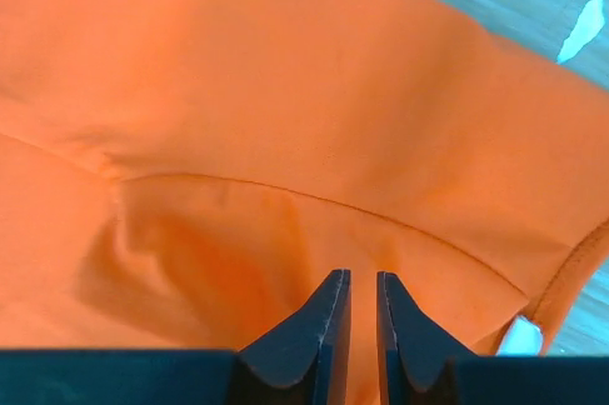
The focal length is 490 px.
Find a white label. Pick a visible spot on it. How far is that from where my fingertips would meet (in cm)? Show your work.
Where the fingertips would meet: at (360, 283), depth ≈ 14.9 cm
White label: at (520, 335), depth ≈ 22.2 cm
Forward = object depth − fingertip depth = 22.2 − 14.9 = 7.3 cm
Right of the fingertips ≈ 7.1 cm
Down from the fingertips ≈ 3.2 cm
Total distance = √(forward² + right² + down²) = √(7.3² + 7.1² + 3.2²) = 10.7 cm
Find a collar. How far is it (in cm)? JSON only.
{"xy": [593, 250], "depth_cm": 21.7}
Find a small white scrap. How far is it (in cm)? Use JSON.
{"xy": [583, 28], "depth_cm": 20.1}
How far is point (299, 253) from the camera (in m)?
0.215
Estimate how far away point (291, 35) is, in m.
0.199
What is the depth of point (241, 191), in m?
0.211
